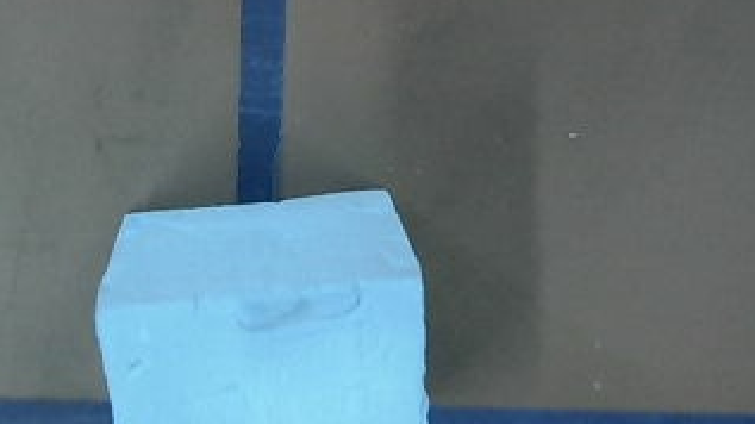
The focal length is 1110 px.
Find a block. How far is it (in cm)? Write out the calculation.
Position in the image: (256, 327)
Endpoints: (113, 412), (423, 380)
Size in pixels = √((423 − 113)² + (412 − 380)²) = 312 px
Real size ≈ 5.6 cm
Depth = focal length × real size / size in pixels = 1110 × 5.6 / 312 = 19.9 cm
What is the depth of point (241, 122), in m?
0.250
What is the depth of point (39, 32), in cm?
24.4
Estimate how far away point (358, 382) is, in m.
0.201
